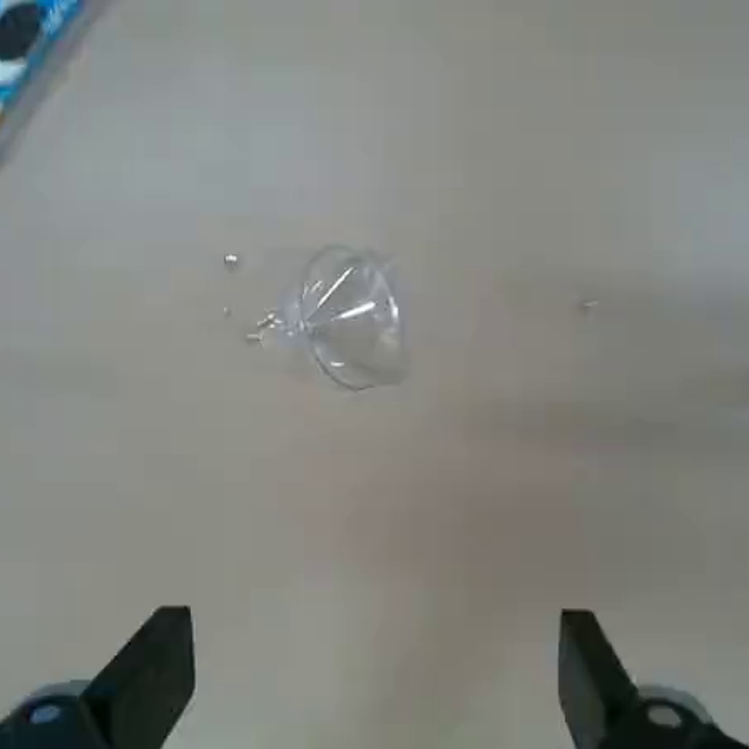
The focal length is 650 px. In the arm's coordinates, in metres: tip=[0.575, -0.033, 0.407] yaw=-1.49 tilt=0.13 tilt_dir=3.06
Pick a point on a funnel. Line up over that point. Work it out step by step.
Funnel: at (346, 316)
Where the gripper would land: (422, 347)
Offset right in the image ~ -0.065 m
Offset up in the image ~ 0.026 m
Image right, in the arm's axes = (cos(yaw), sin(yaw)) = (cos(-1.49), sin(-1.49)) = (0.081, -0.997)
Image up, in the arm's axes = (-sin(yaw), cos(yaw)) = (0.997, 0.081)
Move = offset right * image right + offset up * image up = -0.065 * (0.081, -0.997) + 0.026 * (0.997, 0.081) = (0.021, 0.067) m
New position = tip + move = (0.575, -0.033) + (0.021, 0.067) = (0.596, 0.034) m
Length of the move = sqrt(0.021**2 + 0.067**2) = 0.070 m
Lined up before the move (within 0.02 m)? 0.070 >= 0.02, so no
